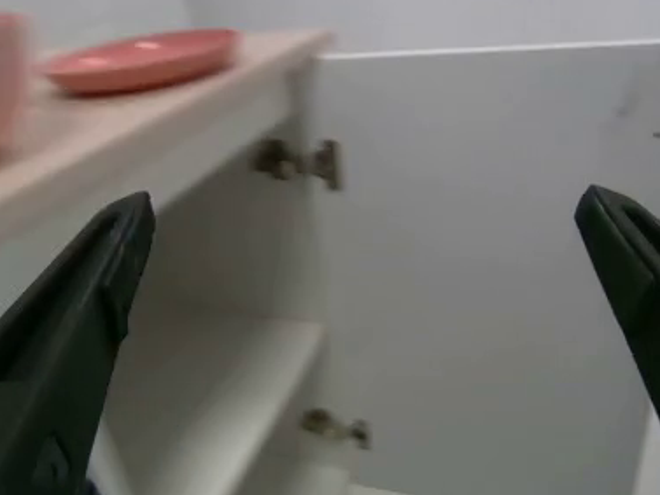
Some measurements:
Q1. Guess how far the surface at x=301, y=114 is from the lens.
A1. 63.0 cm

Q2. What distance is there between the surface at x=275, y=69 and the surface at x=65, y=184?
A2. 27.5 cm

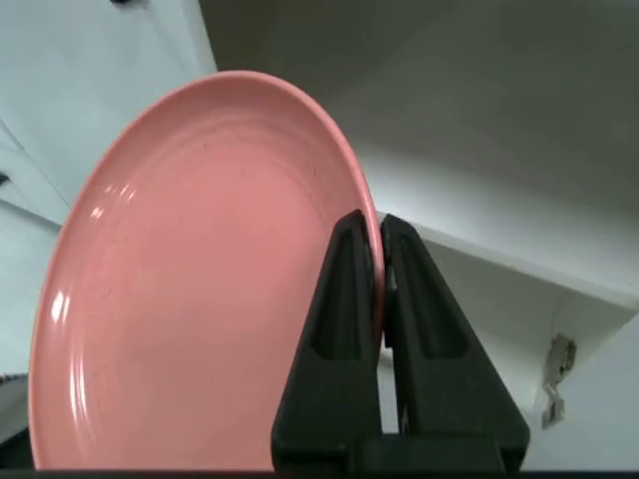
Q3. Guess how far the surface at x=487, y=406 is from the lens.
A3. 6.9 cm

Q4. What distance is there between the surface at x=541, y=425 and the surface at x=4, y=92?
A4. 73.9 cm

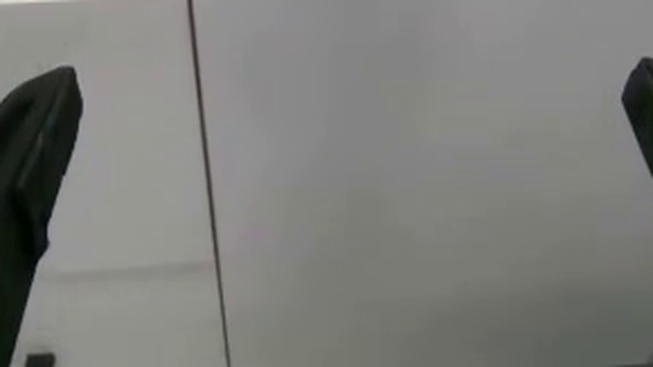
Q5. Guess how far the surface at x=257, y=334 is from the lens.
A5. 58.8 cm

Q6. What distance is there between the surface at x=404, y=43 and the surface at x=345, y=57?
A6. 3.3 cm

